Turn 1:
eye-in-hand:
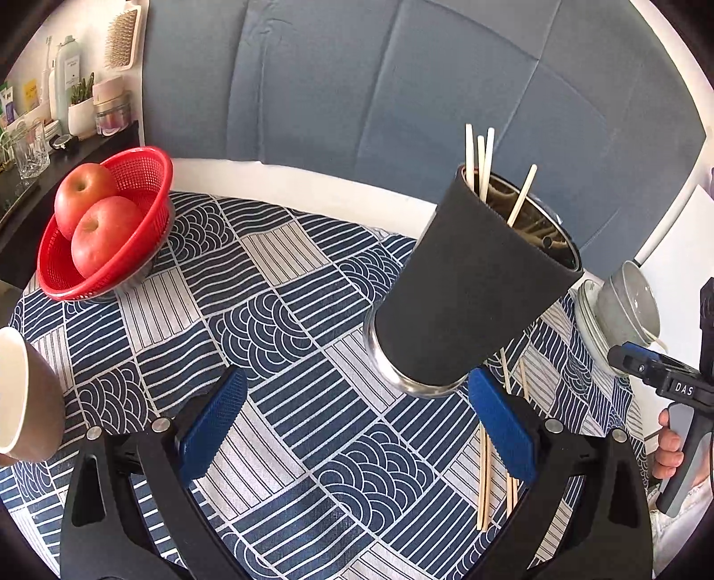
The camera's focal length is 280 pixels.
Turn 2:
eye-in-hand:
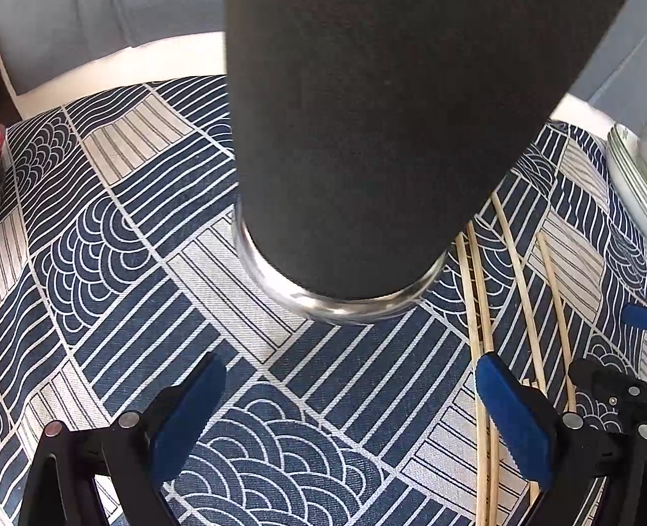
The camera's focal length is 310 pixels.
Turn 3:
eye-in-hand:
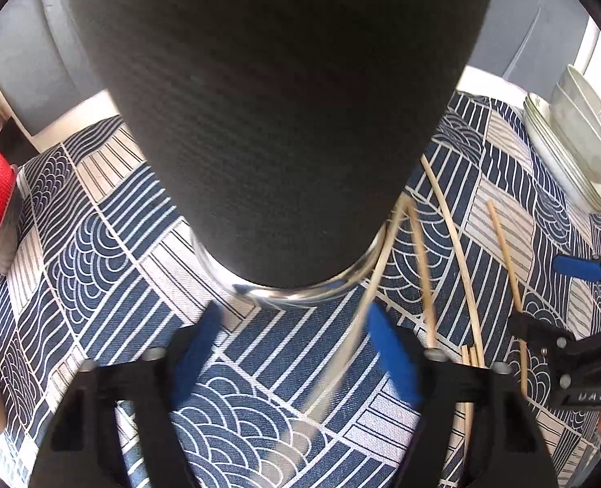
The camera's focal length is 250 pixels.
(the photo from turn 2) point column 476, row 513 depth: 4.0 inches.
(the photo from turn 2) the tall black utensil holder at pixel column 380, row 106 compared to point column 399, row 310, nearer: The tall black utensil holder at pixel column 380, row 106.
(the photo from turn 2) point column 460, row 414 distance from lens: 4.9 inches.
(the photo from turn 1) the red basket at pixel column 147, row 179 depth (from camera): 8.6 inches.
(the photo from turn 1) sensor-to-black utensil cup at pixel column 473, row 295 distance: 5.8 inches.
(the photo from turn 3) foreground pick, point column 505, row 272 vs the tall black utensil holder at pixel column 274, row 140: The tall black utensil holder at pixel column 274, row 140.
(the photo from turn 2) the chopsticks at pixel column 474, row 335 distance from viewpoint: 5.6 inches.
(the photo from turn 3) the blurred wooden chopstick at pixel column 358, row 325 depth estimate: 4.8 inches.
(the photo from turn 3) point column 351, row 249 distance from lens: 3.9 inches.
